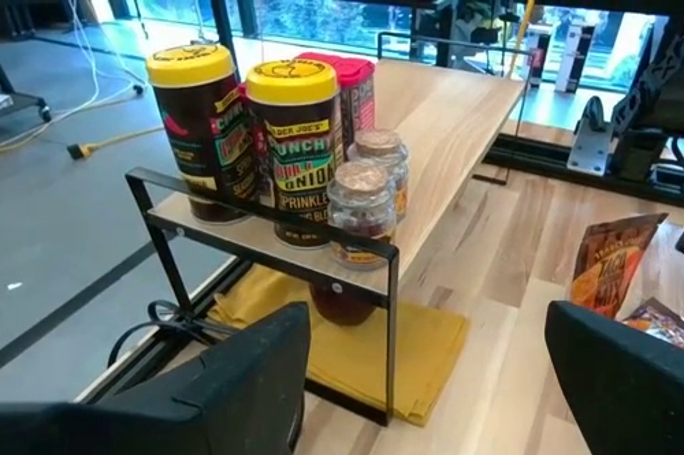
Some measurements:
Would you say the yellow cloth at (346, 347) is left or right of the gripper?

Left.

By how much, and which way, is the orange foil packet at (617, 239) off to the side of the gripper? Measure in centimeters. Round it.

Right by 20 centimeters.

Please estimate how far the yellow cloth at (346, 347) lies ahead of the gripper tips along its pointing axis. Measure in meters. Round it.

About 0.25 meters.

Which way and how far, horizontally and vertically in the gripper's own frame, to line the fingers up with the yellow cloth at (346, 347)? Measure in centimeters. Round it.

Move the gripper 4 centimeters to the left and 16 centimeters down.

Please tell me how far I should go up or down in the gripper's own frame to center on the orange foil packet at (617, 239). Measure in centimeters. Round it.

Down by 7 centimeters.

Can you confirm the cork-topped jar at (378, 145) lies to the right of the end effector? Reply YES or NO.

NO.

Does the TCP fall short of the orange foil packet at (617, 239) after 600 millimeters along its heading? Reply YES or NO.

NO.

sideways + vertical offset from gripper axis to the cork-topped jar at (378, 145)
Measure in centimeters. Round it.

Left by 1 centimeter; up by 2 centimeters.

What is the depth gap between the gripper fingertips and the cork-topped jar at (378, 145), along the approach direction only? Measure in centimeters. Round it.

About 19 centimeters.

